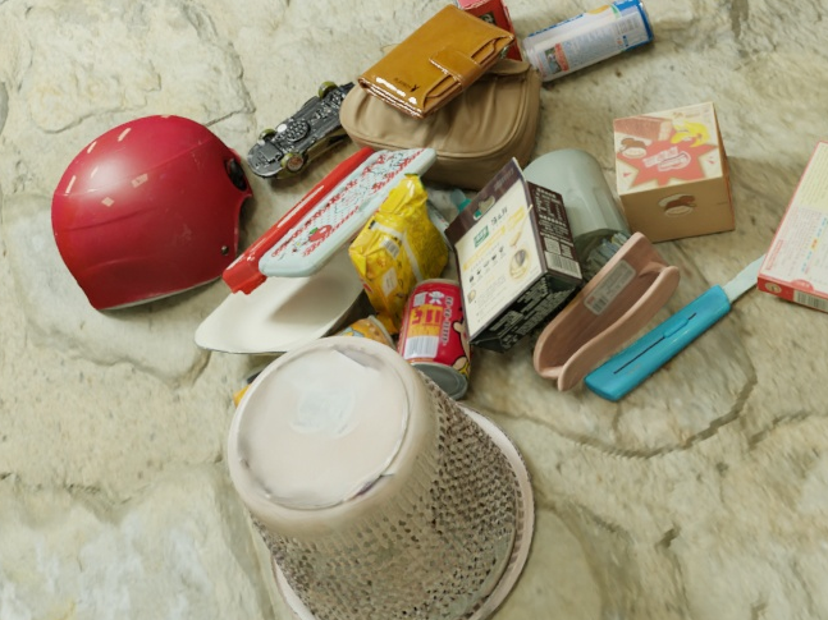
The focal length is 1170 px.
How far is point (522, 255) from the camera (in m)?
0.990
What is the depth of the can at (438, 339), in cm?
104.5
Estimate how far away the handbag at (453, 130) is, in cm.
120.8
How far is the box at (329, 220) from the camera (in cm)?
112.6
